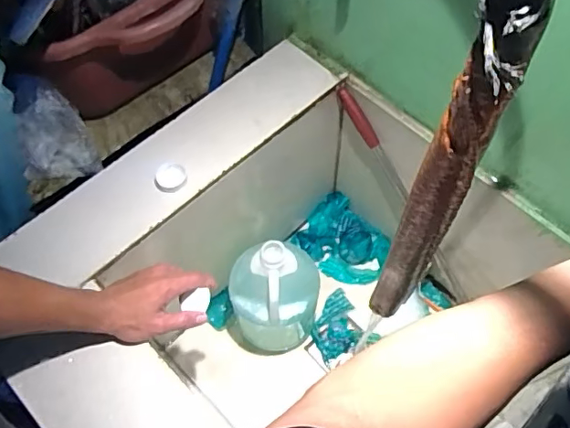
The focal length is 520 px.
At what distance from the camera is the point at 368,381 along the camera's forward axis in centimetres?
35.4

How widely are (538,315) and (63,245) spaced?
572 mm

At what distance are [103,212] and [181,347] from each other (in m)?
0.39

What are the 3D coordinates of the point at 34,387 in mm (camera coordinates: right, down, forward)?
(-287, 199, 610)

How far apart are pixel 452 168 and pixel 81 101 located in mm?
672

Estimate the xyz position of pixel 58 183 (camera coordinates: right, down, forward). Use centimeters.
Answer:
(-35.7, -4.8, 84.1)

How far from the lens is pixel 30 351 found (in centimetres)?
62.9

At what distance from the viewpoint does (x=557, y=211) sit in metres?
0.69

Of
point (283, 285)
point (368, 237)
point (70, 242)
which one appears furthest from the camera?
point (368, 237)

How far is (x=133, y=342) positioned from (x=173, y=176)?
235mm

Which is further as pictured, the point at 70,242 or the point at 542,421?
the point at 70,242

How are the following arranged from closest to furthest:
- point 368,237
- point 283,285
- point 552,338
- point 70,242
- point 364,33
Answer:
point 552,338, point 70,242, point 364,33, point 283,285, point 368,237

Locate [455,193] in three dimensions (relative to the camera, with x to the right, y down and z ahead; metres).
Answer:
(0.126, -0.015, 0.380)

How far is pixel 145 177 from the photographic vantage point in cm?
73.5

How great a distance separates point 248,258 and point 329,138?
260 millimetres

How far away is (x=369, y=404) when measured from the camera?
342mm

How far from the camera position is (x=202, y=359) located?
3.291ft

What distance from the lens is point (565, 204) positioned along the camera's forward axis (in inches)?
26.18

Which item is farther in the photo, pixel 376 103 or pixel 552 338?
pixel 376 103

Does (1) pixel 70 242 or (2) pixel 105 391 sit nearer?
(2) pixel 105 391

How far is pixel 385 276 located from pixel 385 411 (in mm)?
242

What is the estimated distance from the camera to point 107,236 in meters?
0.70

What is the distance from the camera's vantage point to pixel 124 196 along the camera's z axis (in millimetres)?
726
